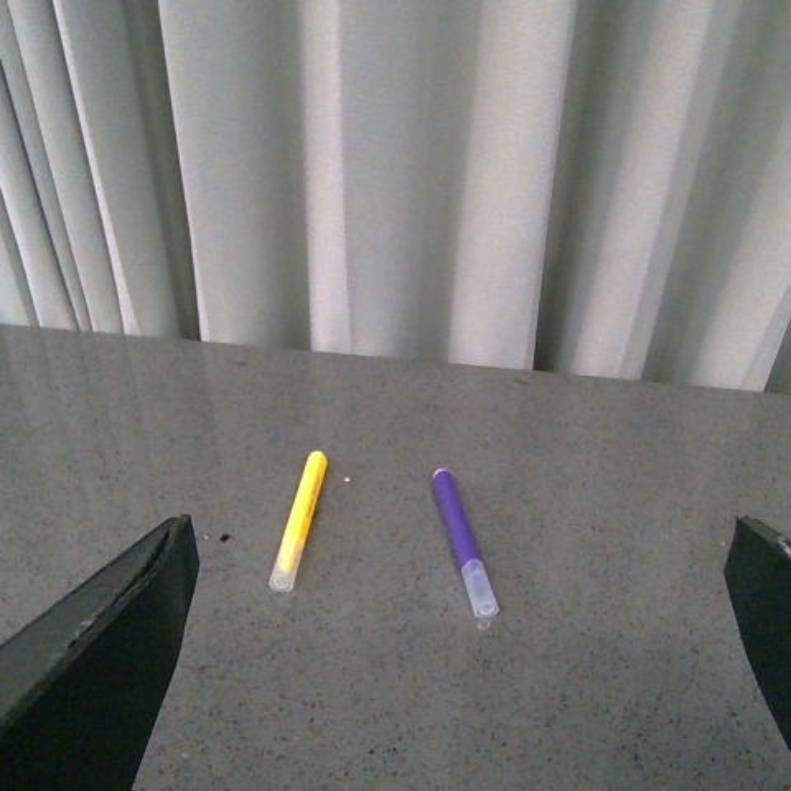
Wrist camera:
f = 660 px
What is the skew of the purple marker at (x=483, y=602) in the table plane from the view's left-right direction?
80°.
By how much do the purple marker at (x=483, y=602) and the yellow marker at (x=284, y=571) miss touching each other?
82 millimetres.
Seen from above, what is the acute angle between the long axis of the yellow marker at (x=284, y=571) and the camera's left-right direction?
84°.
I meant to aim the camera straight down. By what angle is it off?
60°.
